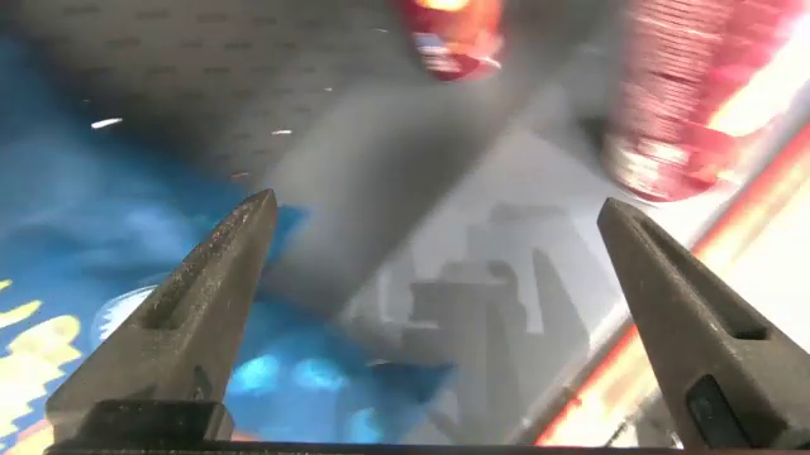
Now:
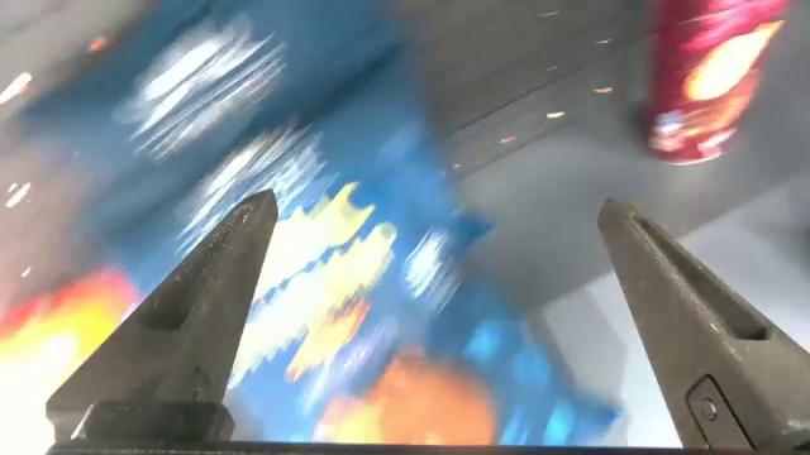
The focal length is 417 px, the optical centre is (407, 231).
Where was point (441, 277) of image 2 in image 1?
hidden
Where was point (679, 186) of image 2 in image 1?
[465, 105]
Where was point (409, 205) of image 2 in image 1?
[60, 273]
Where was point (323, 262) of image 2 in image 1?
out of view
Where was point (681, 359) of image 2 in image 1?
on the gripper
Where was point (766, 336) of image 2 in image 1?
on the gripper
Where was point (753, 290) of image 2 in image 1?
[547, 194]
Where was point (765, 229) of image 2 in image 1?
[547, 126]
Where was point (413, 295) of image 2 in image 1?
hidden
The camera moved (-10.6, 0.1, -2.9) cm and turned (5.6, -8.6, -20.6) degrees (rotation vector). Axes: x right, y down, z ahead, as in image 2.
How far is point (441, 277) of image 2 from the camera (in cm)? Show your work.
Same point in image 1: hidden, so can't triangulate
Depth by eye: about 18.5 cm
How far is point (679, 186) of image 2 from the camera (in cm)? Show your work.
Same point in image 1: (465, 105)
Lens distortion: small
With the camera's turn undone = (465, 105) rotated by (-5.6, 8.6, 20.6) degrees = (562, 183)
Disparity in x = 562 - 679 = -117 px
Pixels from centre = 562 - 407 = 155 px
Depth = (focal length * move right - pixels from centre * move ahead) / disparity = (417 * (-10.6) - 155 * (-2.9)) / (-117) = (-4420.2 - (-449.5)) / (-117) = -3970.7 / (-117) = 33.9 cm
